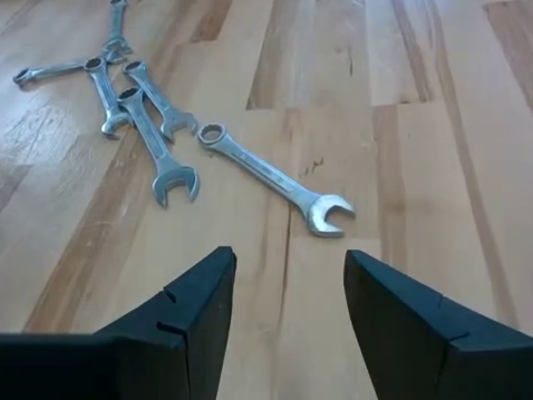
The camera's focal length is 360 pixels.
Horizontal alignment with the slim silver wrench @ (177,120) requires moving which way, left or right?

Left

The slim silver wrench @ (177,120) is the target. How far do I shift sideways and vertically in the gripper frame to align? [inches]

Left: 2.7 in, up: 0.9 in

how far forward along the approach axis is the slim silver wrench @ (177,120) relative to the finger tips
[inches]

6.7 in

